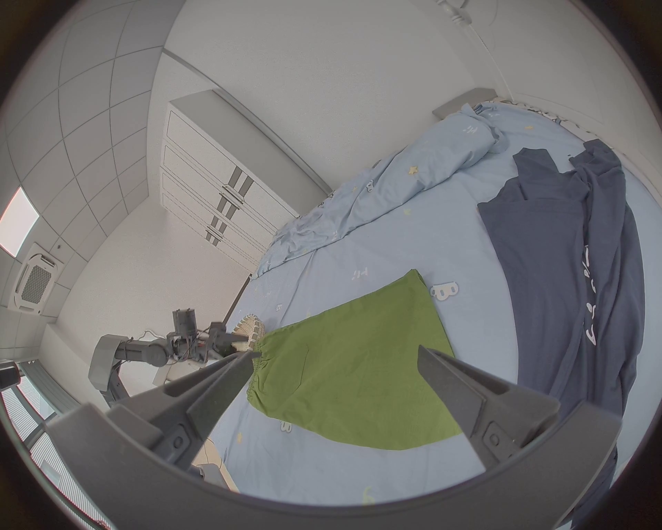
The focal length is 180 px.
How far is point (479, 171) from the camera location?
0.346 meters

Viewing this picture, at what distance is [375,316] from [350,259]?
252 millimetres

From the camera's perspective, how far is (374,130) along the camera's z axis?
46.30 inches

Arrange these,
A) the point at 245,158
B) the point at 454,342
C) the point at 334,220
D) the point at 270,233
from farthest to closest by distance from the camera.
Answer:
the point at 270,233, the point at 245,158, the point at 334,220, the point at 454,342

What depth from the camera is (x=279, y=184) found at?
136.8cm

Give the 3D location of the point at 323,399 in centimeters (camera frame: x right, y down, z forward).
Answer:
(-1.2, 23.6, 27.3)

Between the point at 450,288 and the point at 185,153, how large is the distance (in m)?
2.003

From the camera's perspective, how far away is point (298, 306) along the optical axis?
0.604m

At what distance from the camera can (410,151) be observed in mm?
544

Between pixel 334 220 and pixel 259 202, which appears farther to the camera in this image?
pixel 259 202

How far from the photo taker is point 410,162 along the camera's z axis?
0.502 metres

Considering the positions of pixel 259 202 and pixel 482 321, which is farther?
pixel 259 202

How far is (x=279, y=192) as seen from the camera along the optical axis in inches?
53.20

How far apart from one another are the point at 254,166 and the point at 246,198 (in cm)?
31.3

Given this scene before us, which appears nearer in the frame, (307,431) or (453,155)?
(307,431)

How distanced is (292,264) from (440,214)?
2.342 feet

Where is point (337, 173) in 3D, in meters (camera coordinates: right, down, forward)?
(0.065, -0.878, 1.573)

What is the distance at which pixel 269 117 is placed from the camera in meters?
1.255

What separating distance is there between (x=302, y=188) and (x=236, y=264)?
176.0 centimetres

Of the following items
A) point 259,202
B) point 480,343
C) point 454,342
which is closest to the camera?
point 480,343

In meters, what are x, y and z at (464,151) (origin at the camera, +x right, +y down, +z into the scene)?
(0.369, -0.312, 0.364)

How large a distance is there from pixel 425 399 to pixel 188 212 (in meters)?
2.626

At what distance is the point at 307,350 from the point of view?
1.296 feet
